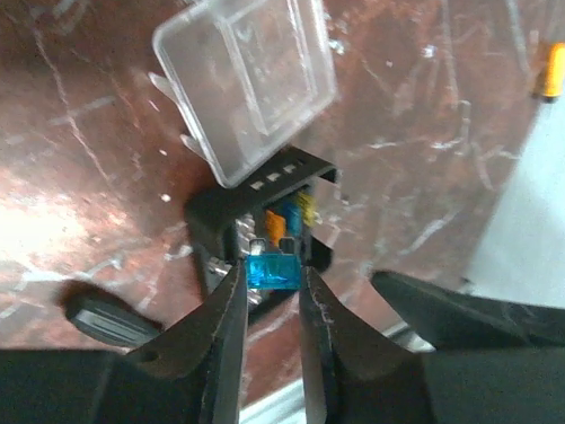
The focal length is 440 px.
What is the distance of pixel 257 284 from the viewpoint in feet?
0.482

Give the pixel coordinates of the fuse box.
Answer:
[215,215]

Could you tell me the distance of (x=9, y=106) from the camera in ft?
0.508

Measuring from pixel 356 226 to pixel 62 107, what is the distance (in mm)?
257

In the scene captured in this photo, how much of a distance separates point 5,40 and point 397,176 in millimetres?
309

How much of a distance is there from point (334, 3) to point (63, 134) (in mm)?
161

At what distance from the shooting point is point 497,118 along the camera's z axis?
0.498 m

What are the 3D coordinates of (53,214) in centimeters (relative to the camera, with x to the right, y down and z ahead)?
(-9.7, 0.1, 18.3)

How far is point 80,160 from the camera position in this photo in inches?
7.16

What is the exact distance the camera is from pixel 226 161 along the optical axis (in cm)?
21.1

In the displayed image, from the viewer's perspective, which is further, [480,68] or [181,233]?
[480,68]

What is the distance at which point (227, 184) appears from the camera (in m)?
0.216

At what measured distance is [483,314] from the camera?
209mm

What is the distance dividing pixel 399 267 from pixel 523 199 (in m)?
0.304

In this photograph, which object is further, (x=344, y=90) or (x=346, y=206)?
(x=346, y=206)

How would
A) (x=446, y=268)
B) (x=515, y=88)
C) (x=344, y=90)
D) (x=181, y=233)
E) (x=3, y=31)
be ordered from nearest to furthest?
1. (x=3, y=31)
2. (x=181, y=233)
3. (x=344, y=90)
4. (x=515, y=88)
5. (x=446, y=268)

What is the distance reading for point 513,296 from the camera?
690 millimetres

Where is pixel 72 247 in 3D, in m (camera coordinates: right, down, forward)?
(-0.094, 0.016, 0.196)

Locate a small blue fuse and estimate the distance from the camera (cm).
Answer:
[274, 272], 14.6 cm
